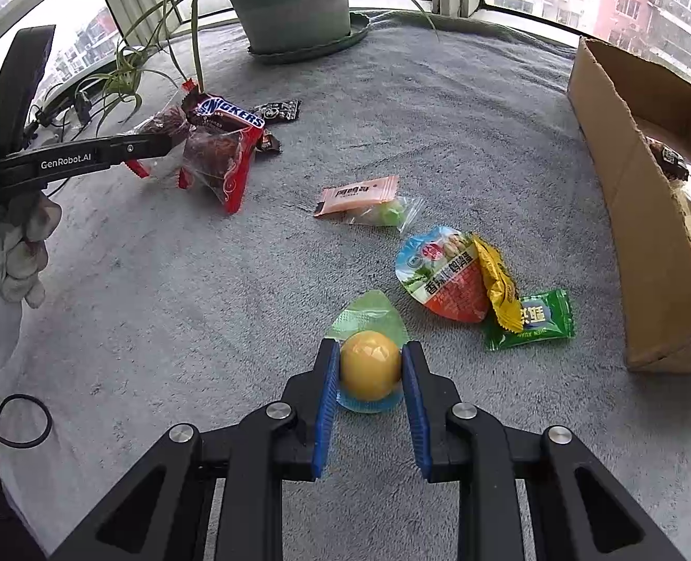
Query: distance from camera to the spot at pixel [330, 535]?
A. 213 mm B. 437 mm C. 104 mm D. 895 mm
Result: C. 104 mm
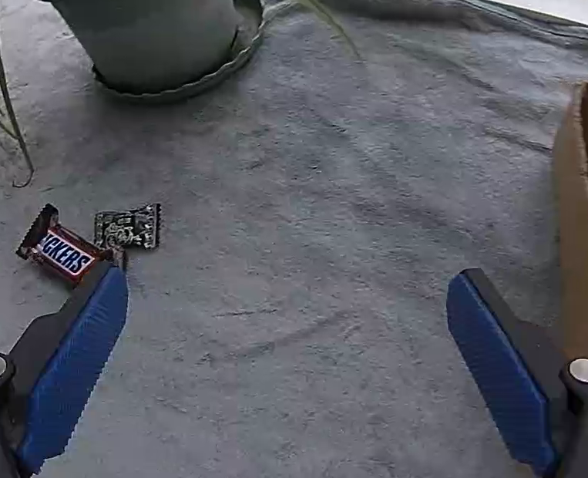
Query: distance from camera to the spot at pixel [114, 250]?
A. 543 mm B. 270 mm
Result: B. 270 mm
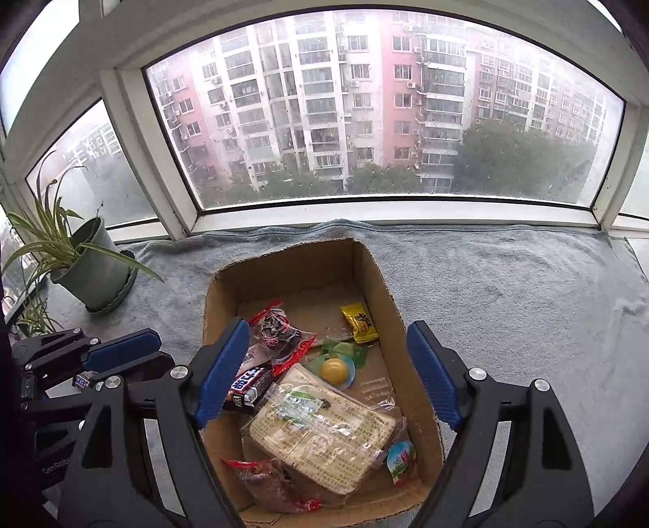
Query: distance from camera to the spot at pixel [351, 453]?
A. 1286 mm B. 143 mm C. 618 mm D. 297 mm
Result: B. 143 mm
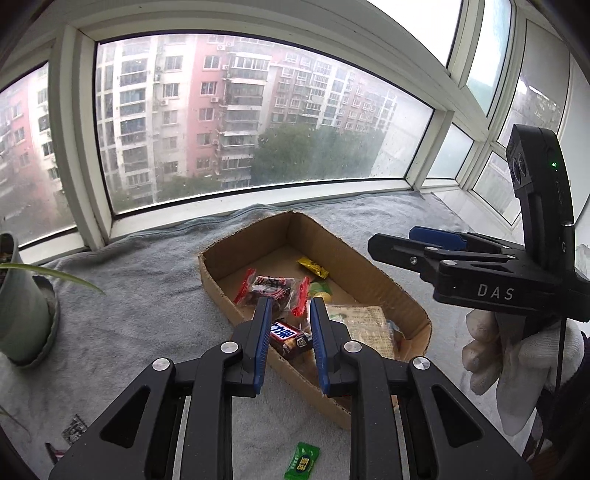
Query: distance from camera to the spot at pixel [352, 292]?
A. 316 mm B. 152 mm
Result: A. 316 mm
